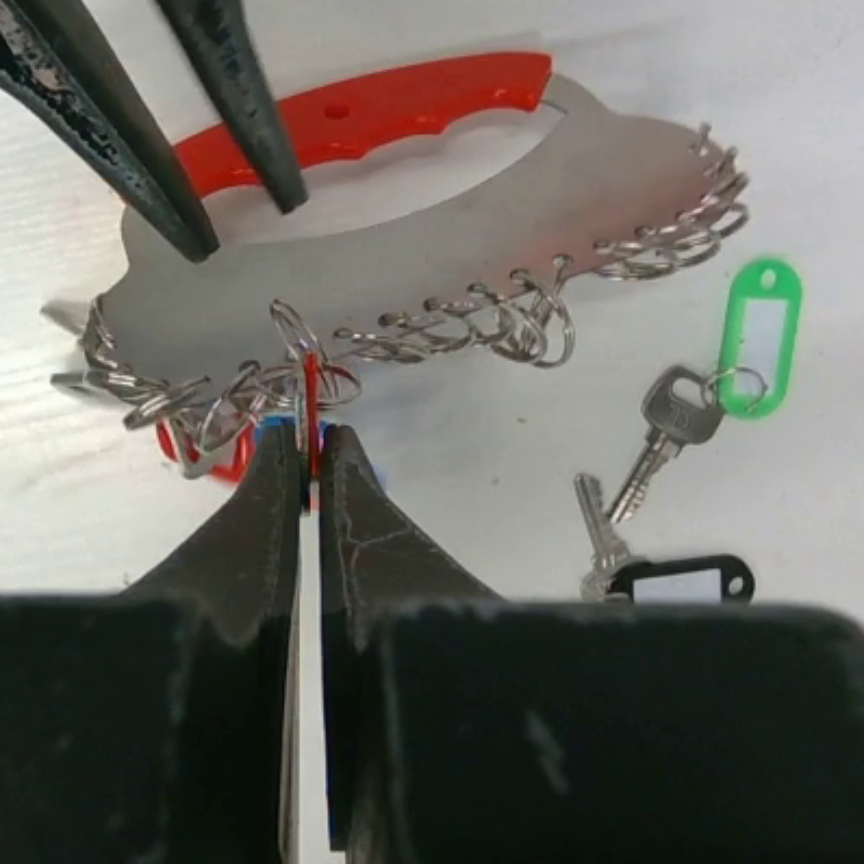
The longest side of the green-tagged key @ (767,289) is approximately 5 centimeters.
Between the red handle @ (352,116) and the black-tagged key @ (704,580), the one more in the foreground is the red handle.
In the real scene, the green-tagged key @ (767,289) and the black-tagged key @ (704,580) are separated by 9 centimeters, point to point.
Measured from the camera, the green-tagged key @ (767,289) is 25 centimeters away.
